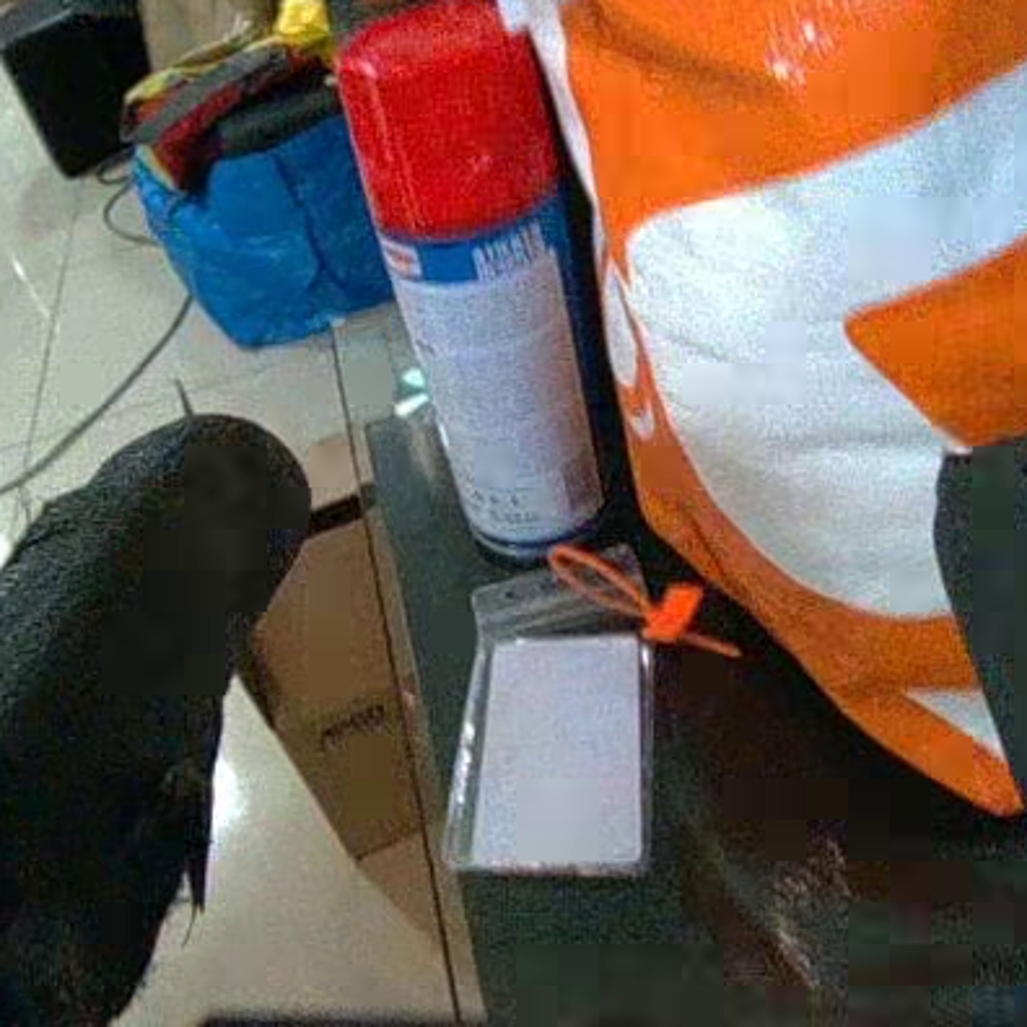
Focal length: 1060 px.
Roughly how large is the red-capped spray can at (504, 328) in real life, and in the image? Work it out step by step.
True size: about 18.6 cm
Edges: (419, 8), (561, 539)
Size in the image = sqrt((561 - 419)^2 + (539 - 8)^2) = 550 px
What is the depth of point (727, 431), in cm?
24.3
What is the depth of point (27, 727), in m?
0.061
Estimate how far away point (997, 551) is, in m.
0.089
